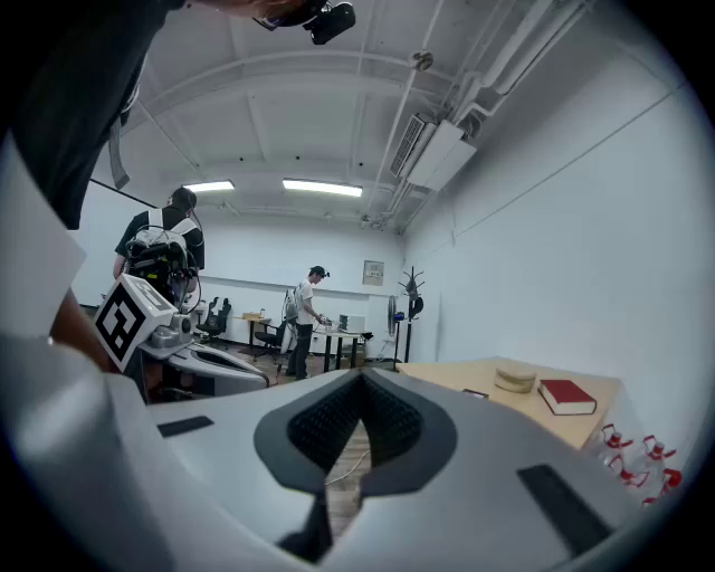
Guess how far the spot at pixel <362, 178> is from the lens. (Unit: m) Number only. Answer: 2.63
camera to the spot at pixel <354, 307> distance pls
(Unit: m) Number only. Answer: 3.55
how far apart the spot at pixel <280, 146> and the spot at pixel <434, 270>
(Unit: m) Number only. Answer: 3.12
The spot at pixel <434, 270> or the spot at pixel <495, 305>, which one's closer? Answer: spot at pixel <495, 305>
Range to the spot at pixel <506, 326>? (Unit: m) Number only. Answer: 1.14
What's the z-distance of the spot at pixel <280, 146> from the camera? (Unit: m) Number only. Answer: 2.06
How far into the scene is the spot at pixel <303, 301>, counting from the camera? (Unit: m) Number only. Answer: 2.13
